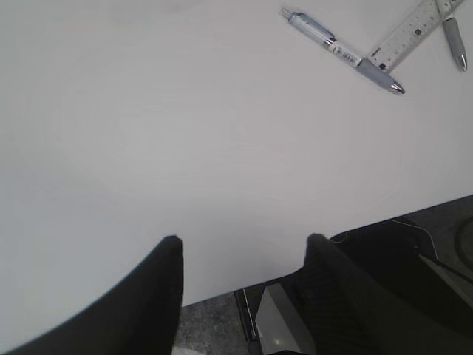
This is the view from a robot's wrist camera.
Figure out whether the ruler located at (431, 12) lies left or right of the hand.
right
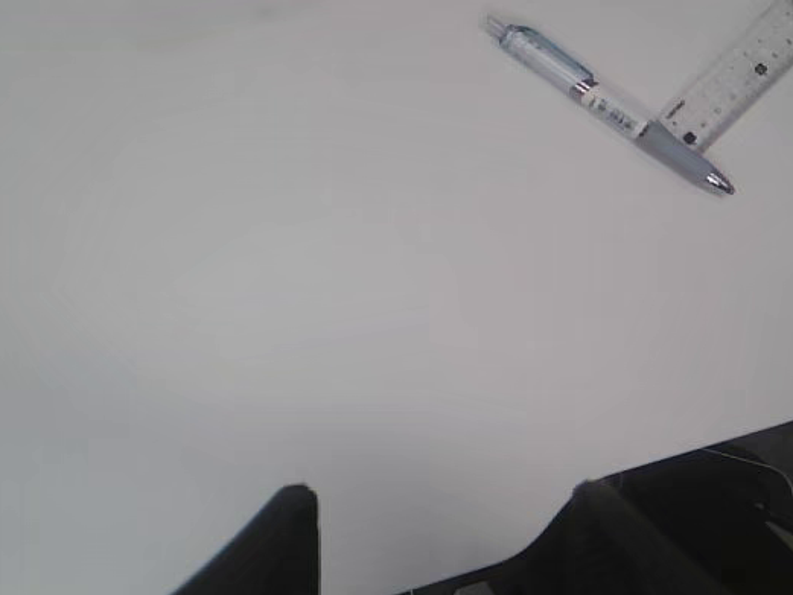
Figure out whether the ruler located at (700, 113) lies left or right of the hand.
right
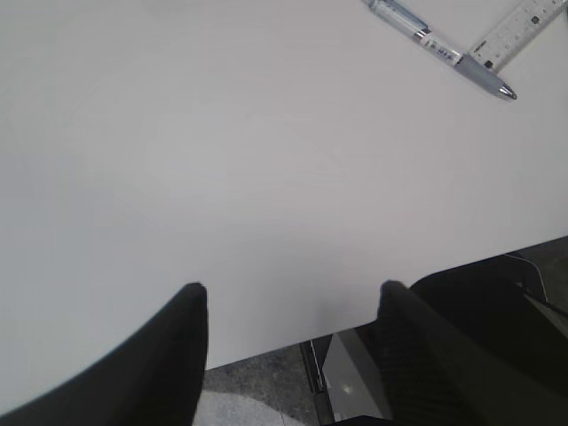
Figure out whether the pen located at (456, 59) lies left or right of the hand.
right
